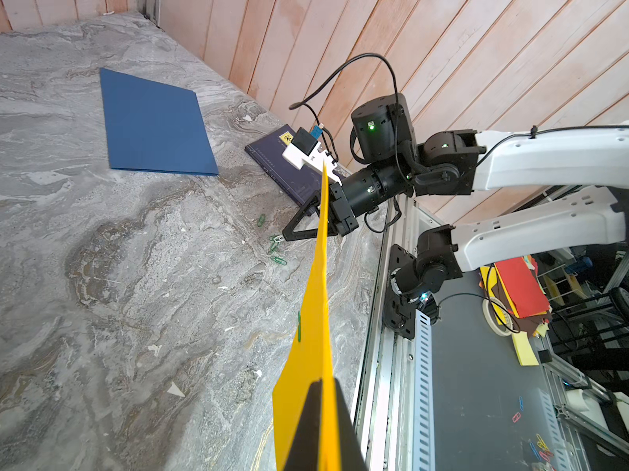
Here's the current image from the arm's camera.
[request] What is the depth separation between the spot at pixel (222, 449) and the spot at pixel (517, 399), the farther of the two? Measure in mm. Number only.
[reply] 245
[request] If I drew a straight line from the spot at pixel (626, 236) to the spot at pixel (517, 399), how long would it be? Measure in mm. Number only.
[reply] 378
[request] How far from the camera would you say the spot at pixel (213, 373) is? Measure in mm. Number only.
[reply] 312
[request] depth check: the spot at pixel (626, 236) beyond the spot at pixel (315, 42)?
[reply] no
